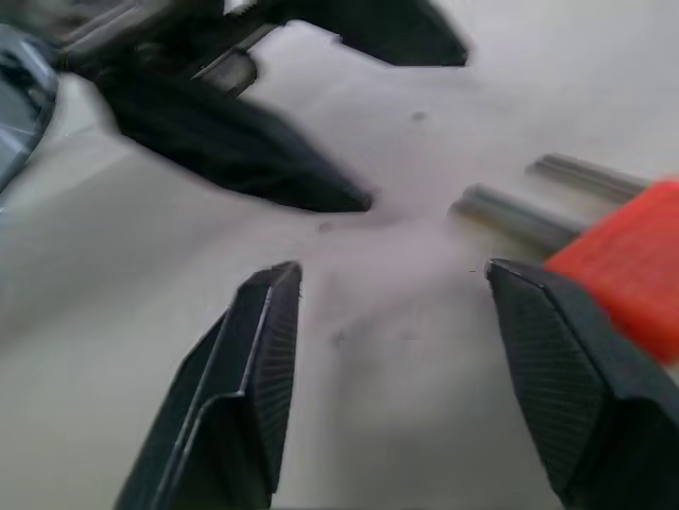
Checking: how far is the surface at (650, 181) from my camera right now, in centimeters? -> I'd say 11.1 cm.
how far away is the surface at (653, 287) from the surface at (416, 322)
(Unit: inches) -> Looks like 1.9 in.
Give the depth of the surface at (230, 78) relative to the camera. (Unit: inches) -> 5.4 in from the camera.
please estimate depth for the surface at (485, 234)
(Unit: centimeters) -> Close to 11.8 cm.
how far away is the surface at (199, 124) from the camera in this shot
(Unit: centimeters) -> The surface at (199, 124) sits about 10.1 cm away.
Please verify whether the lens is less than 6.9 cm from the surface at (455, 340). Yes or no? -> No.
